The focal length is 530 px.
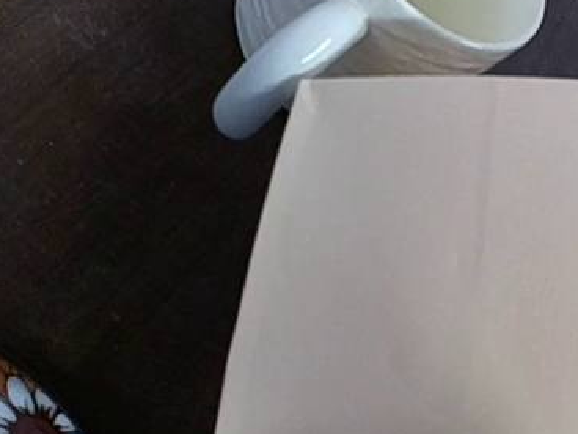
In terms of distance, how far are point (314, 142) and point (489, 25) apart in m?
0.099

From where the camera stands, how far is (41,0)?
18.4cm

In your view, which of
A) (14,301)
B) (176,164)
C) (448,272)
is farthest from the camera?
(176,164)

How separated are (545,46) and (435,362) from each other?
0.892ft

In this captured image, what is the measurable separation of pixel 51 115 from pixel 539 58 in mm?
271

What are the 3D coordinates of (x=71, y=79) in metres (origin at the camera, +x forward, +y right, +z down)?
(0.186, -0.083, -0.051)

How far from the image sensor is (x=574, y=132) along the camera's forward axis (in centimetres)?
10.9

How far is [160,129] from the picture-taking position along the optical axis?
0.645ft

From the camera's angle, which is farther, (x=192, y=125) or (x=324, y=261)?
(x=192, y=125)

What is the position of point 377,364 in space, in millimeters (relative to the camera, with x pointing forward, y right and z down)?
(110, 19, 32)

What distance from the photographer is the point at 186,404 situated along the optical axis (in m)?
0.184

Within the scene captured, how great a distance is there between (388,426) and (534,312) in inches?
1.53

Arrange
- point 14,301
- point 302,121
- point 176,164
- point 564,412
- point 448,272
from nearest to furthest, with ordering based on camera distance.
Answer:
1. point 564,412
2. point 448,272
3. point 302,121
4. point 14,301
5. point 176,164

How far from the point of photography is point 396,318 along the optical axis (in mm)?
112

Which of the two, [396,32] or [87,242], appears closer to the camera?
[396,32]

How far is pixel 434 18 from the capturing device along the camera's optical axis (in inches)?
8.46

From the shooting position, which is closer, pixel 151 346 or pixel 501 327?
pixel 501 327

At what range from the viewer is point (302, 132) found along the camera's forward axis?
0.142m

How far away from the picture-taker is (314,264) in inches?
5.01

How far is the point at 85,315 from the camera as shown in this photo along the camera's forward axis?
17.6cm

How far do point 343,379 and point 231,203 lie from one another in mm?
105

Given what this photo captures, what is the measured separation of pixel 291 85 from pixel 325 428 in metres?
0.092

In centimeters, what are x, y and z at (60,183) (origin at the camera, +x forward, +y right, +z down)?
(17.9, -8.2, -1.3)
